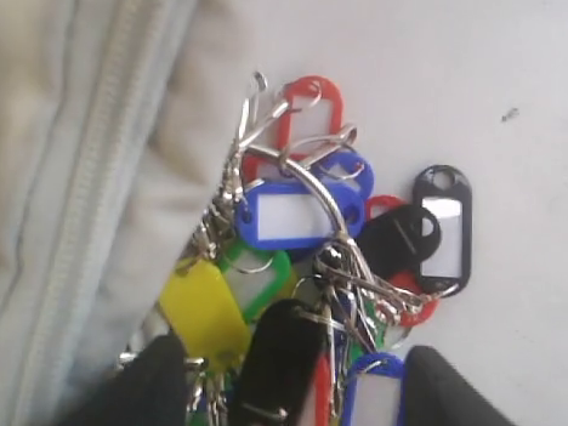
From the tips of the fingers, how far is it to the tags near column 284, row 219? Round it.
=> 3 in
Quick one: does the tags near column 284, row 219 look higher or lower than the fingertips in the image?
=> higher
